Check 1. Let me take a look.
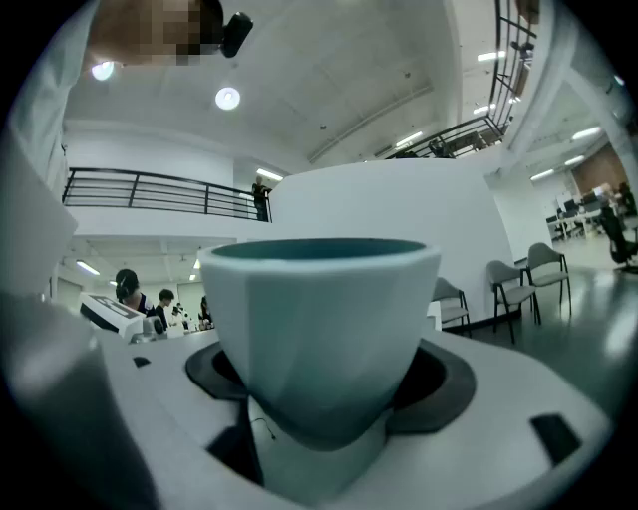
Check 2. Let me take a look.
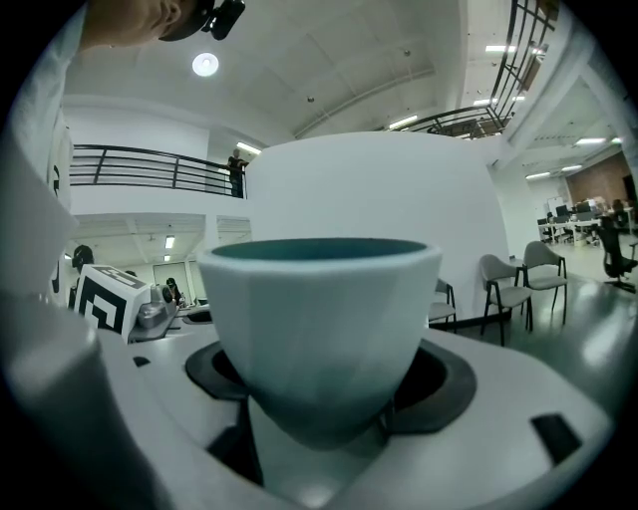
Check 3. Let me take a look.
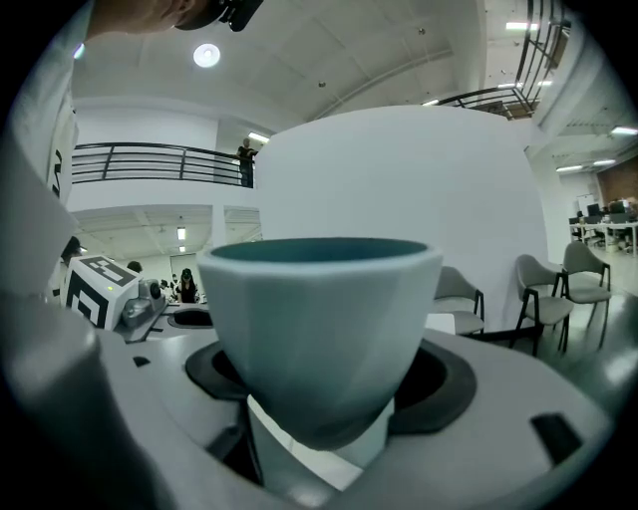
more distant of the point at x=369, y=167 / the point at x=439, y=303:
The point at x=369, y=167.
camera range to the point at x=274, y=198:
2.61 meters.
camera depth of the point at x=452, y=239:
1.05 meters.
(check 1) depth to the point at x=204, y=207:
2.67 meters.
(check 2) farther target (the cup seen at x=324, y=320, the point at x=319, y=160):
The point at x=319, y=160.
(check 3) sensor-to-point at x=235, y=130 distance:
3.71 meters.
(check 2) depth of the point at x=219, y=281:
0.07 meters.
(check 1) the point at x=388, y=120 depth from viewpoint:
4.18 meters.
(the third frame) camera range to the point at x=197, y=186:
2.17 meters.
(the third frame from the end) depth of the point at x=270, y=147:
4.50 meters.
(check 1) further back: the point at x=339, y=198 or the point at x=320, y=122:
The point at x=320, y=122.
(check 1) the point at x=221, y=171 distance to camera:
3.26 meters.
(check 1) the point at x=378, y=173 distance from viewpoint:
2.02 meters.
